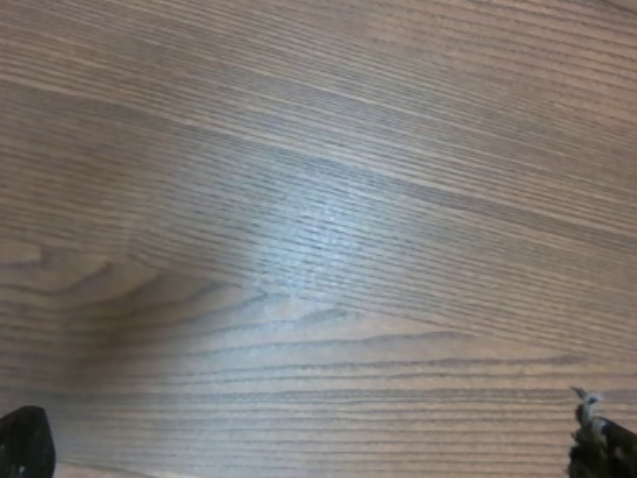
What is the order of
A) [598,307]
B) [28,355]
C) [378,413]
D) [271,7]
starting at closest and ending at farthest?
[28,355] < [271,7] < [378,413] < [598,307]

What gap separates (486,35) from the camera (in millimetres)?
372

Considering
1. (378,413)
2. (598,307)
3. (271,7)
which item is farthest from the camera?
(598,307)

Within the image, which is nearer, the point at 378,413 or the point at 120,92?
the point at 120,92

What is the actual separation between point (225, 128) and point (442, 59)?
0.510 ft

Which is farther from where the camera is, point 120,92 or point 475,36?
point 475,36

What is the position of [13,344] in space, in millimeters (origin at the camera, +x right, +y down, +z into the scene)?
(-176, 61, 306)

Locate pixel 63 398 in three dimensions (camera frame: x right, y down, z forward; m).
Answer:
(-0.151, 0.094, 0.313)

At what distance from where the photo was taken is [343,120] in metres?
0.350

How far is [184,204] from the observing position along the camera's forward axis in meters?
0.327

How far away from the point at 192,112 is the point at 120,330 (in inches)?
5.49

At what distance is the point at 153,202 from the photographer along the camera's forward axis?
0.323 meters

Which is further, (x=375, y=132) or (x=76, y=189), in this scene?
(x=375, y=132)

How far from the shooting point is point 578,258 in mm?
394

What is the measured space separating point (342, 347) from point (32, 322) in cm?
18.9

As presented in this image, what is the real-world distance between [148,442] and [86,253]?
121 mm

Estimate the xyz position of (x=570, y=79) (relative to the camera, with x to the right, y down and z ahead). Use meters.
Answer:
(0.184, -0.116, 0.389)

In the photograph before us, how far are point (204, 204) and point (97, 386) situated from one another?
0.127m

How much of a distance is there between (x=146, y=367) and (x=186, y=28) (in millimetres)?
207

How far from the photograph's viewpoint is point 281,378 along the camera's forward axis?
0.343m

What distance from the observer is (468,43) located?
1.212 feet

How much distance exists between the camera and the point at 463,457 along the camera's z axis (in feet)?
1.231

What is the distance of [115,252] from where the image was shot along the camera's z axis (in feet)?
1.045
